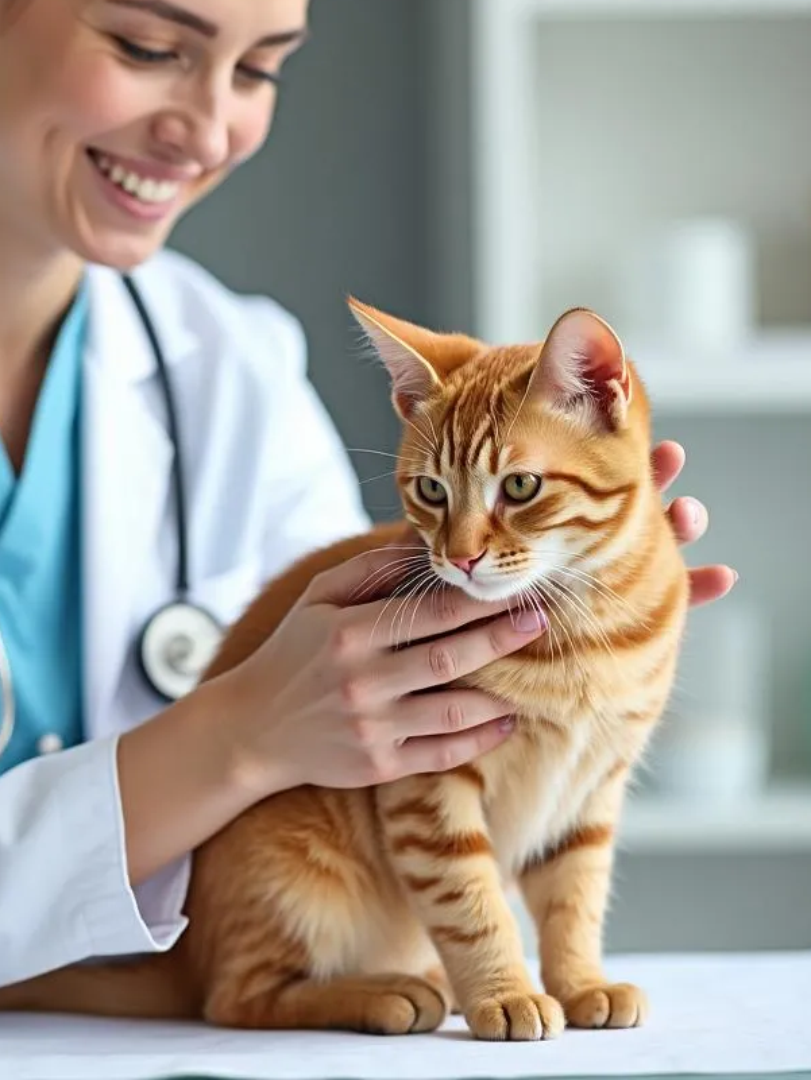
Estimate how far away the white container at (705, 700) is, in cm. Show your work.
Opposite edges: (721, 599), (719, 801)
Actual size ≈ 25.6 cm
Size in the image = √((721 − 719)² + (801 − 599)²) = 202 px
Focal length ≈ 1770 px
Depth = focal length × actual size / size in the image = 1770 × 25.6 / 202 = 224.3 cm
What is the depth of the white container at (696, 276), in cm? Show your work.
Opposite edges: (622, 283), (753, 283)
Actual size ≈ 16.7 cm
Size in the image = 753 − 622 = 131 px
Depth = focal length × actual size / size in the image = 1770 × 16.7 / 131 = 225.6 cm
